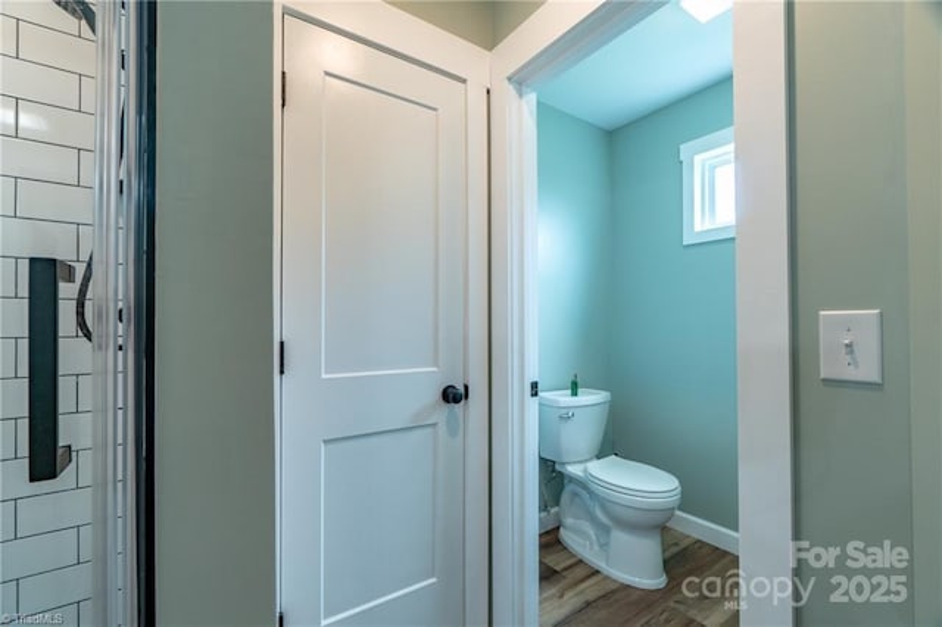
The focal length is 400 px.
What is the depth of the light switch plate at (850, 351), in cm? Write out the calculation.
Opposite edges: (851, 309), (851, 382)
Physical size: about 12.3 cm
Size in the image = 382 - 309 = 73 px
Depth = focal length * physical size / size in the image = 400 * 12.3 / 73 = 67.4 cm
